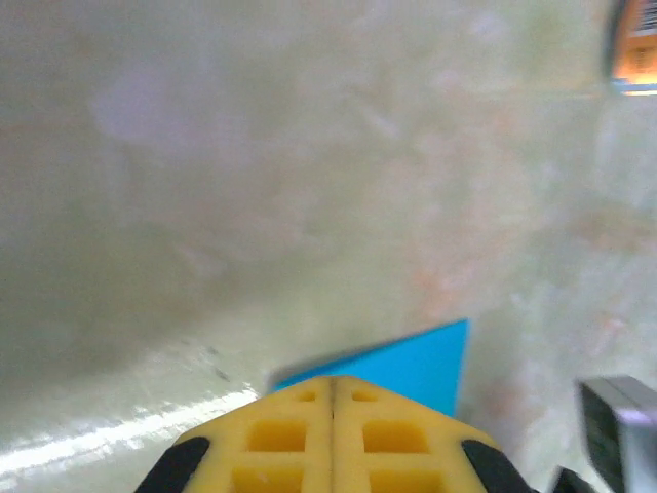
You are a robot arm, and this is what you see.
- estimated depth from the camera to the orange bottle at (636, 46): 18.5 cm
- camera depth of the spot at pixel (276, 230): 11.0 cm
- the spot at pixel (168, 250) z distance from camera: 9.4 cm
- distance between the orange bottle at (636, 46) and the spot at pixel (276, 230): 19.5 cm
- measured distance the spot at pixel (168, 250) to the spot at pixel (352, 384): 5.2 cm
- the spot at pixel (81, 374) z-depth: 8.9 cm
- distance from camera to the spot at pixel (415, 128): 13.1 cm
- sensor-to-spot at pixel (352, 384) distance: 8.5 cm
